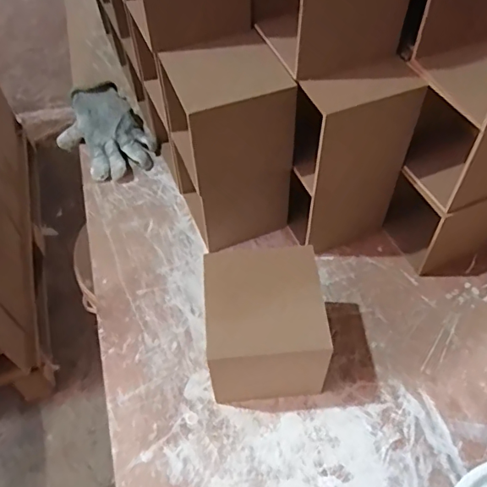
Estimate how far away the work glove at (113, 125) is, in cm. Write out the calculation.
Endpoints: (71, 92), (127, 171)
Actual span ≈ 14.2 cm
Apparent span = √((127 − 71)² + (171 − 92)²) = 97 px
Focal length ≈ 490 px
Depth = focal length × actual span ÷ apparent span = 490 × 14.2 ÷ 97 = 71.7 cm
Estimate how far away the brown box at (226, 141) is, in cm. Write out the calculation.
Endpoints: (221, 40), (254, 237)
Actual span ≈ 22.7 cm
Apparent span = √((254 − 221)² + (237 − 40)²) = 200 px
Depth = focal length × actual span ÷ apparent span = 490 × 22.7 ÷ 200 = 55.6 cm
